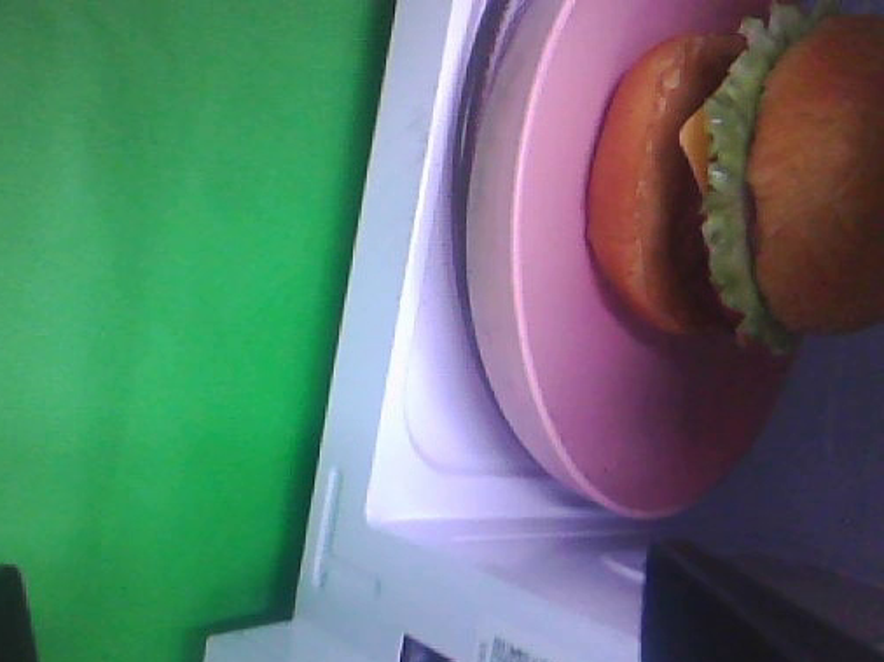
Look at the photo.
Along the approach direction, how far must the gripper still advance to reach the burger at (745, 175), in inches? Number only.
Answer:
6.1
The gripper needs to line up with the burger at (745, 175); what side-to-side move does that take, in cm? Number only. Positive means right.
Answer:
12.4
